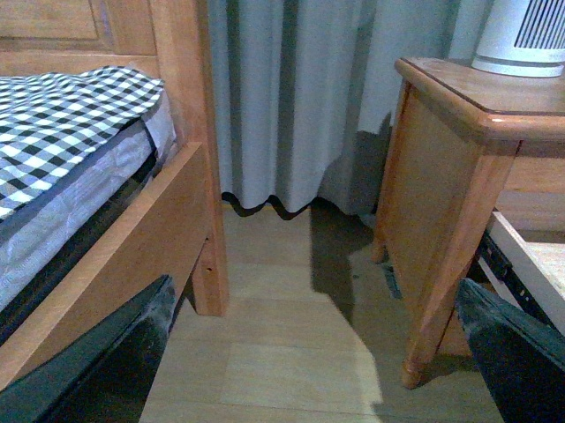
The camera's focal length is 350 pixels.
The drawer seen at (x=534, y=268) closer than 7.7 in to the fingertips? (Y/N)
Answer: N.
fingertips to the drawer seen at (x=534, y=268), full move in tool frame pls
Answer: Right by 9.1 in, down by 5.5 in, forward by 7.3 in.
